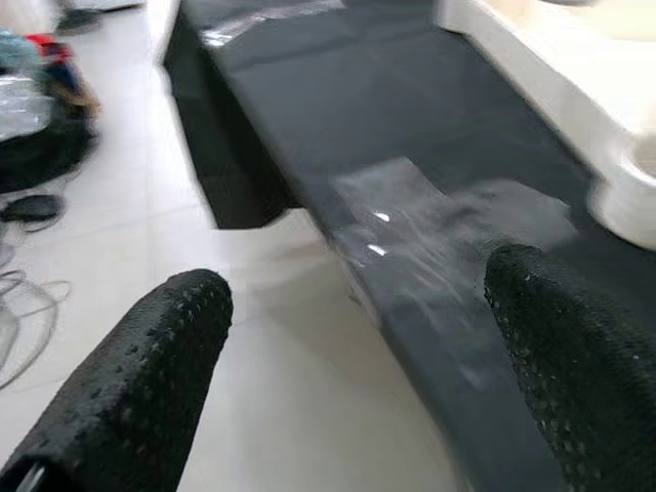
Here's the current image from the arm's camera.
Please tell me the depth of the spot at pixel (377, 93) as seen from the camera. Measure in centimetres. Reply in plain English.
Maybe 32.7 cm.
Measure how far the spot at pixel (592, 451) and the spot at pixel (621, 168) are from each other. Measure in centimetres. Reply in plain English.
They're about 18.1 cm apart.
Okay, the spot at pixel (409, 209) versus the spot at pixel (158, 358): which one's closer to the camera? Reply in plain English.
Going with the spot at pixel (158, 358).
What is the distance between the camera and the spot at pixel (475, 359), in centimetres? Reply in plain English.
Close to 15.9 cm.
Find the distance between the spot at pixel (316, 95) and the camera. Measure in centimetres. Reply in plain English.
Somewhere near 33.4 cm.
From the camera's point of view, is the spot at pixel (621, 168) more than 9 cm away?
Yes.
